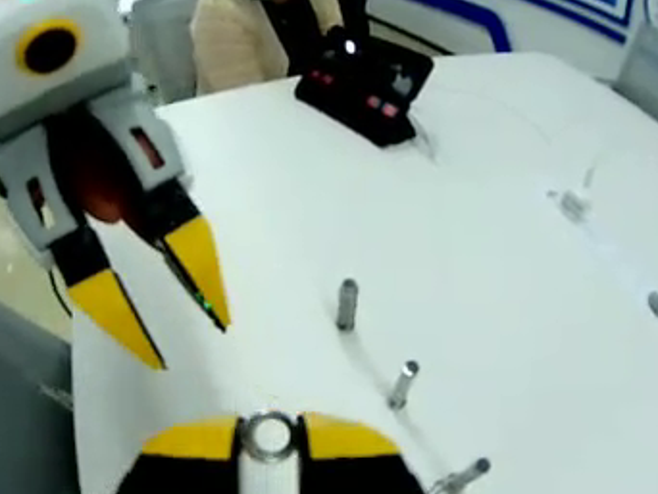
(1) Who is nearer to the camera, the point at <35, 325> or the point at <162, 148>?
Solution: The point at <162, 148>.
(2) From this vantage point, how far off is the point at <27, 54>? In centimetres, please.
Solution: 10.5 cm.
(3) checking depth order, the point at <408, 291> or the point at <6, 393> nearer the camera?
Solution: The point at <6, 393>.
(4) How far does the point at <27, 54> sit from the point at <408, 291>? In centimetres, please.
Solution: 34.8 cm.
